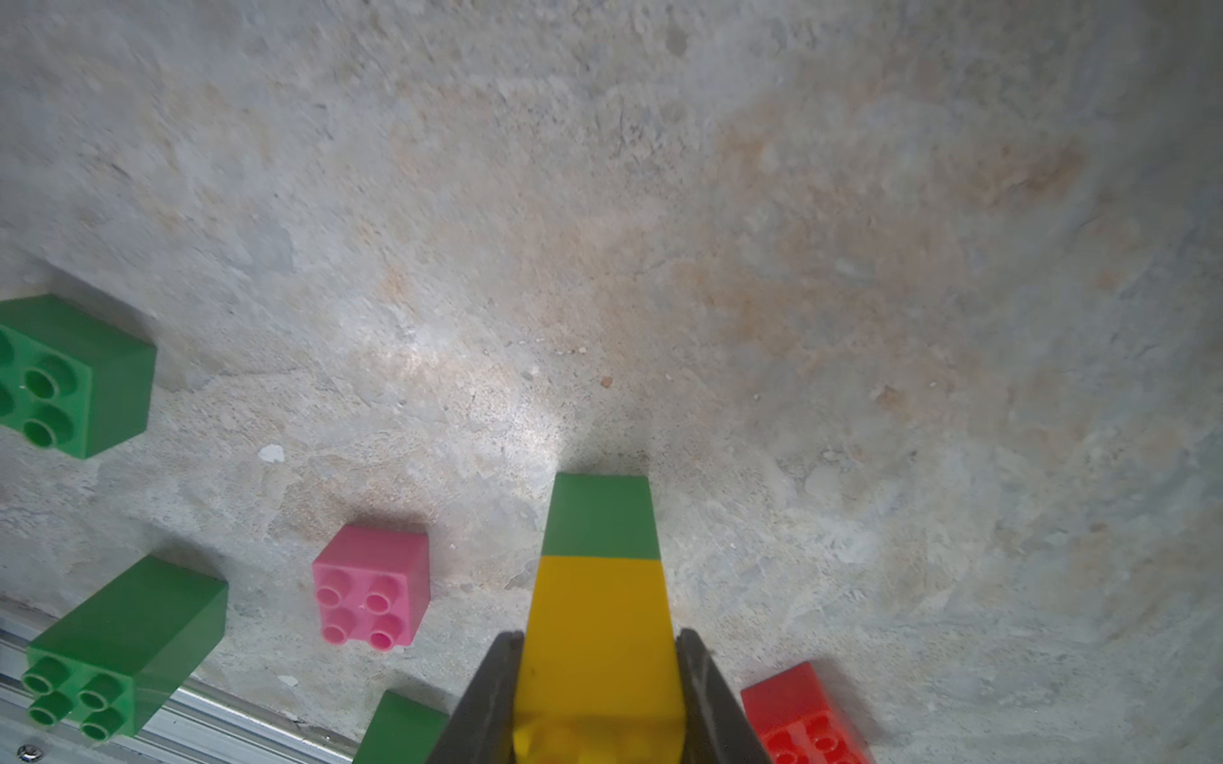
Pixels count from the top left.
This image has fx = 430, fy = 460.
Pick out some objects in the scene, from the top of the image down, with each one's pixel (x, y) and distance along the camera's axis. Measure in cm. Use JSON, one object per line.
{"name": "green toy block", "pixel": [590, 516], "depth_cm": 11.8}
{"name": "red toy block", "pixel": [372, 585], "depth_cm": 13.8}
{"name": "green toy block", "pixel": [108, 665], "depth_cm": 13.6}
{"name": "red toy block", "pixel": [790, 712], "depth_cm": 16.4}
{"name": "green toy block", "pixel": [402, 730], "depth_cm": 18.1}

